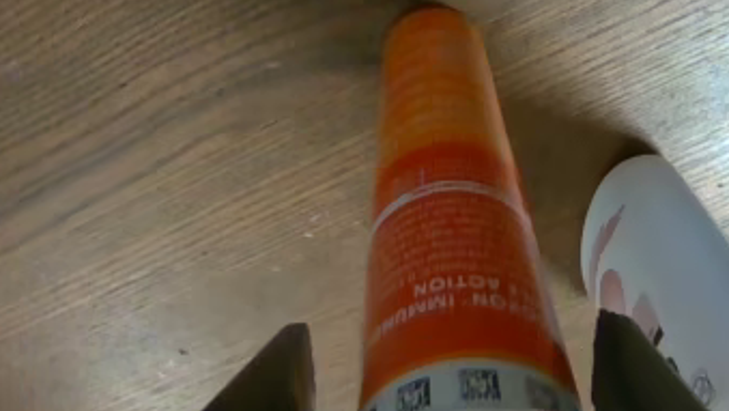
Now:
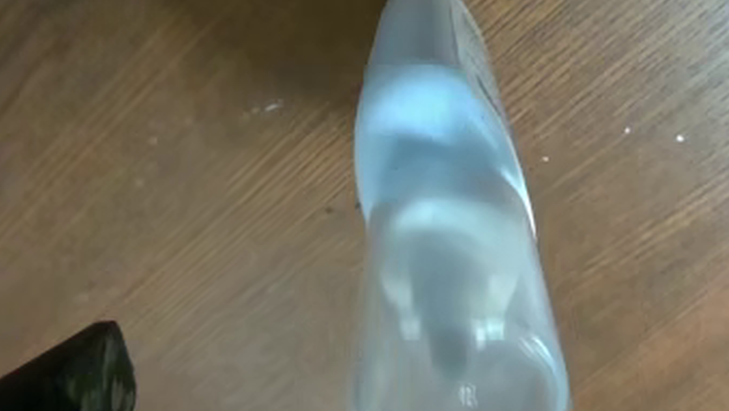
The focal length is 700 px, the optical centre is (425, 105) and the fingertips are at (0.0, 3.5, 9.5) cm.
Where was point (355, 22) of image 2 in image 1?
[570, 173]
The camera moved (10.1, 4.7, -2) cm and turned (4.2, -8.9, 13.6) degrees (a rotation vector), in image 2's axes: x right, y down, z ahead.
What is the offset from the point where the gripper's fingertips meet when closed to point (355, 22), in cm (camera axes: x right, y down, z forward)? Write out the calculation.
Same point in image 1: (570, 173)
Lens distortion: small
Corrected for the turn = (570, 173) rotated by (-4.2, 8.9, -13.6) degrees = (708, 178)
Parallax in x = 708 - 355 = 353 px
Pixels from centre = 708 - 425 = 283 px
Depth = (focal length * move right - pixels from centre * move ahead) / parallax = (700 * 10.1 - 283 * (-2)) / 353 = (7070 - (-566)) / 353 = 7636 / 353 = 21.6 cm
Right of the camera = (x - centre x) * depth / focal length = (355 - 425) * 21.6 / 700 = -2.2 cm
Down from the camera = (y - centre y) * depth / focal length = (22 - 105) * 21.6 / 700 = -2.6 cm
From the fingertips = (right, down, depth) - fingertips = (-2.2, -2.6, 21.6) - (0.0, 3.5, 9.5) = (-2.2, -6.1, 12.1) cm
If I closed now, would that point be between the fingertips? no
